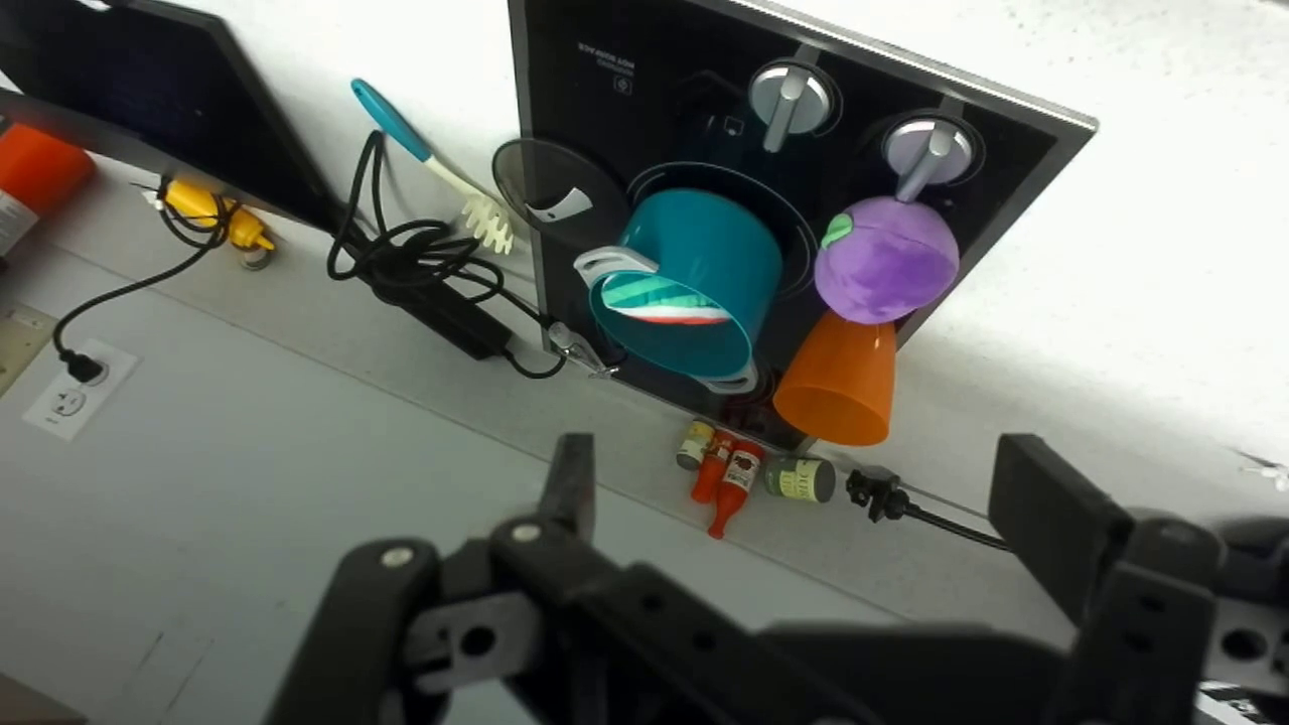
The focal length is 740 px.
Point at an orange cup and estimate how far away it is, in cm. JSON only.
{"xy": [840, 384], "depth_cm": 46.0}
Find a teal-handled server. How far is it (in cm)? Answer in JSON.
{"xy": [404, 130], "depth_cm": 54.7}
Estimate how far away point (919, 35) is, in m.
0.32
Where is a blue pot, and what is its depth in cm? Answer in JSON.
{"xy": [695, 243], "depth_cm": 43.8}
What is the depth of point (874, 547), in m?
0.80
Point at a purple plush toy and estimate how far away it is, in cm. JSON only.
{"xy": [887, 260], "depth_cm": 37.3}
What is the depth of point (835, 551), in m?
0.80
